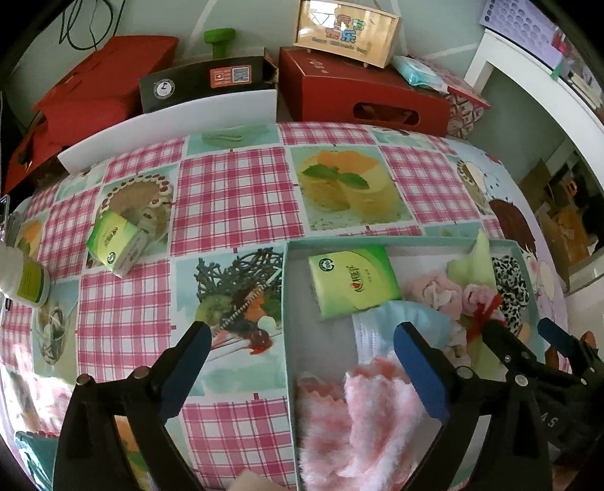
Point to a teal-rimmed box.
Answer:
[288, 287]

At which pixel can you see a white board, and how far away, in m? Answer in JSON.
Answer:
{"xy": [170, 124], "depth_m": 0.249}

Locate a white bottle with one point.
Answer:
(22, 280)

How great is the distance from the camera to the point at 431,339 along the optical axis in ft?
0.44

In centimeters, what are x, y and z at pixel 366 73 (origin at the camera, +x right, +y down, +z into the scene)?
(12.1, -34.4, 31.3)

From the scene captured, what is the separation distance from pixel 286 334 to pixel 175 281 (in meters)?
0.10

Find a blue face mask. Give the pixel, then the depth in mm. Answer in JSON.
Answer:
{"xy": [378, 324], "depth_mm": 141}

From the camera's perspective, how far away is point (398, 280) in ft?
0.61

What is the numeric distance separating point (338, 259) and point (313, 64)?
14.80 inches

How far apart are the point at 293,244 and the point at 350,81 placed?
0.32 m

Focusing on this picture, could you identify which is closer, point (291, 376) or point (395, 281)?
point (291, 376)

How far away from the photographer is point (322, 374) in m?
0.15

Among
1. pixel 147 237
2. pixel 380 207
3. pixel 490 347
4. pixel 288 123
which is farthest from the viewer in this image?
pixel 288 123

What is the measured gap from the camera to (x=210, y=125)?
0.890ft

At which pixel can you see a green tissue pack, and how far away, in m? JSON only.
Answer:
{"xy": [353, 281], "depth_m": 0.159}

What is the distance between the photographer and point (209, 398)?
0.455 ft

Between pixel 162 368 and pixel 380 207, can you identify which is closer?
pixel 162 368

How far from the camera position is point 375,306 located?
0.507ft

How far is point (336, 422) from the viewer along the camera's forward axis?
0.12 metres

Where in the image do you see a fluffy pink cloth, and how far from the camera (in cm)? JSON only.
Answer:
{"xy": [362, 423], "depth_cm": 9.9}

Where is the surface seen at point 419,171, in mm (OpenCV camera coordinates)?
(152, -113, 255)

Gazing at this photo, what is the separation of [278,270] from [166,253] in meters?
0.10

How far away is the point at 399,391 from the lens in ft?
0.34
